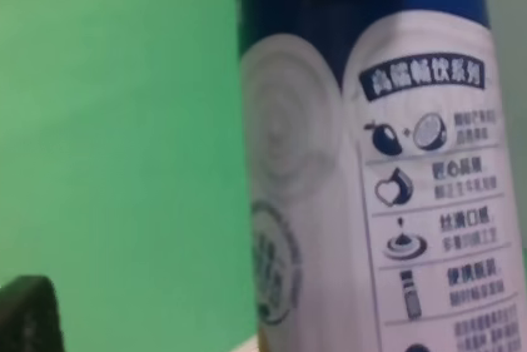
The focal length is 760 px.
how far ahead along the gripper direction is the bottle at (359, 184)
12mm
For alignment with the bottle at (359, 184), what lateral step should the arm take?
4mm right
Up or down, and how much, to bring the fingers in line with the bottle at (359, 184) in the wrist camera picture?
14mm up
